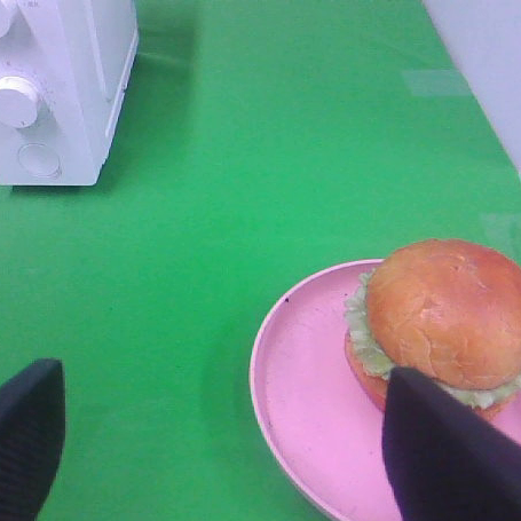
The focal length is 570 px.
<question>Suppose the round button at (38,159) and the burger trade spots. Would the round button at (38,159) then be the one farther left in the image?</question>
<answer>No.</answer>
<question>Suppose the image is mirrored across its horizontal midline. Is the round button at (38,159) then left or right of centre?</question>
<answer>Left.</answer>
<question>If pixels are streamed from the bottom row upward, does the round button at (38,159) arrive before the burger?</question>
<answer>No.</answer>
